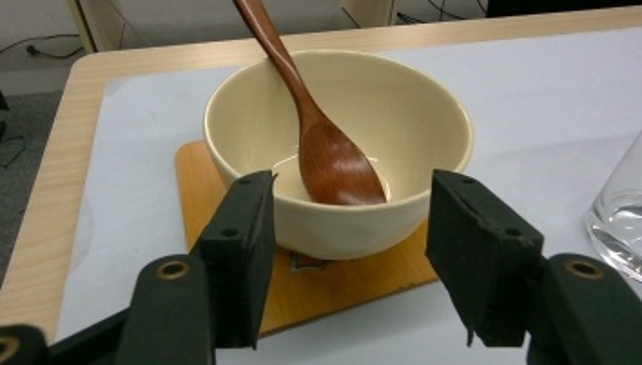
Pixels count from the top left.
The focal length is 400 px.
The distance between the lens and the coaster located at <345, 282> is 19.3cm.
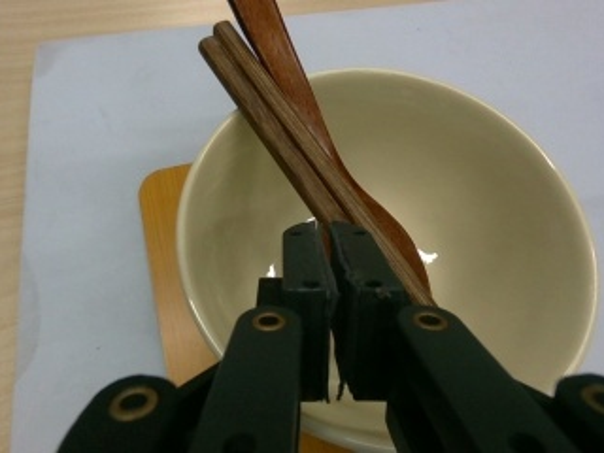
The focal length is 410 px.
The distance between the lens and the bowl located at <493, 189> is 15.0cm.
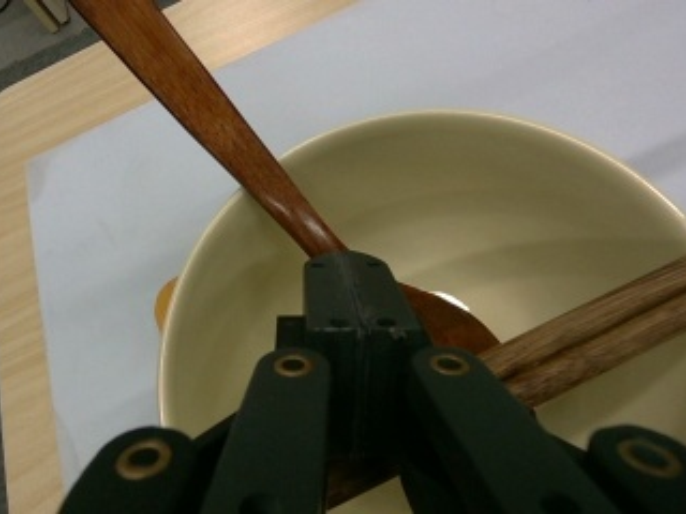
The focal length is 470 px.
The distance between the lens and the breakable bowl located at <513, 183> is 12.7cm.
